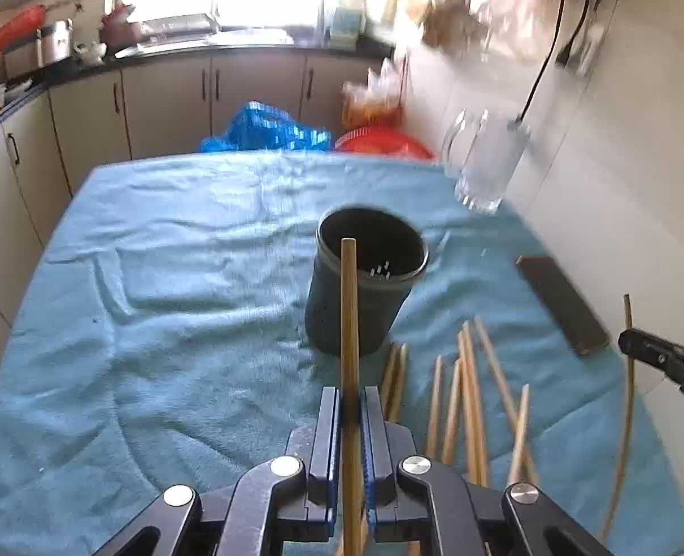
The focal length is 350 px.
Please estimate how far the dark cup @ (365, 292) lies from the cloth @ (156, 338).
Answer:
roughly 0.186 meters
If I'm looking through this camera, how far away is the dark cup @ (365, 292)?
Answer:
roughly 0.231 meters
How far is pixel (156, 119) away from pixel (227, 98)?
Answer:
roughly 0.306 meters
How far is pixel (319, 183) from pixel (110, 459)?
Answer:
roughly 0.425 meters
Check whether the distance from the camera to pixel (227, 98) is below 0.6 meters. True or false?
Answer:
false
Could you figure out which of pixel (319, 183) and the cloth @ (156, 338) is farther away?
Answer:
pixel (319, 183)
